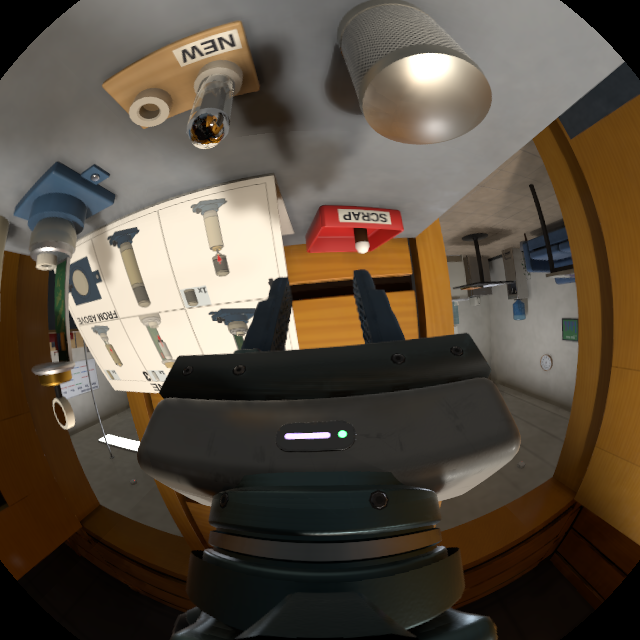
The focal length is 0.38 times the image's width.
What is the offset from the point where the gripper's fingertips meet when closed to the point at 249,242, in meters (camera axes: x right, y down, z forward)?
(-0.078, -0.061, 0.084)

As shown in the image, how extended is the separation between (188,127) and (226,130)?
0.019 meters

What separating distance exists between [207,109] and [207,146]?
1.9 centimetres

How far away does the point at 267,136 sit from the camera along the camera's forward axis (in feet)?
0.510

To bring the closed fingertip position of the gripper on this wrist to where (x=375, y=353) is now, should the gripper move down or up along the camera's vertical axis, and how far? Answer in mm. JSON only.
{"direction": "down", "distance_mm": 34}

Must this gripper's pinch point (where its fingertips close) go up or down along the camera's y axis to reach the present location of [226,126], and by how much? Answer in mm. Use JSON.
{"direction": "up", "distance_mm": 68}

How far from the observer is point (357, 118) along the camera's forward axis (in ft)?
0.463

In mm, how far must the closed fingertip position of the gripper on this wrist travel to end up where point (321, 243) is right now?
292

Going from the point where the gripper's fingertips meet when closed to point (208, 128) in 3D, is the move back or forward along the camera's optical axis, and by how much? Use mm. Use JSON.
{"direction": "back", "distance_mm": 87}

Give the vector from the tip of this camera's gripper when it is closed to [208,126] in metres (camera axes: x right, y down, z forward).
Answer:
(-0.051, -0.063, -0.087)

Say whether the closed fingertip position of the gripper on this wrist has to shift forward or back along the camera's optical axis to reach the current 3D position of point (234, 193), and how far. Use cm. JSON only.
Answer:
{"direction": "forward", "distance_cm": 5.5}

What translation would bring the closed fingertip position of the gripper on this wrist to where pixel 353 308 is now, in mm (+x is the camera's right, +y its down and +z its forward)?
(68, -1, 331)

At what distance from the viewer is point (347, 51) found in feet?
0.197

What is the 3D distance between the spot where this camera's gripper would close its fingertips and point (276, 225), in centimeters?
11.8

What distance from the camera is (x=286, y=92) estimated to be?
0.359 feet

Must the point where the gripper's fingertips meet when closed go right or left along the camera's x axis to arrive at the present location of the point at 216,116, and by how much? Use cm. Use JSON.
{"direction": "left", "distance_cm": 4.8}

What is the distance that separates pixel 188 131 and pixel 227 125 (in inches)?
0.74

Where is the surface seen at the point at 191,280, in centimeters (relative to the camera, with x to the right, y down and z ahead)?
(-15.7, -4.8, 26.4)

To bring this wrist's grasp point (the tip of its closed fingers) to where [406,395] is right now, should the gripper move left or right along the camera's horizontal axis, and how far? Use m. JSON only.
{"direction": "right", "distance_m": 0.022}

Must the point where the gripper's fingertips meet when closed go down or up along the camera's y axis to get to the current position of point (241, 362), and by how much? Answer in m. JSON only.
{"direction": "down", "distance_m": 0.037}
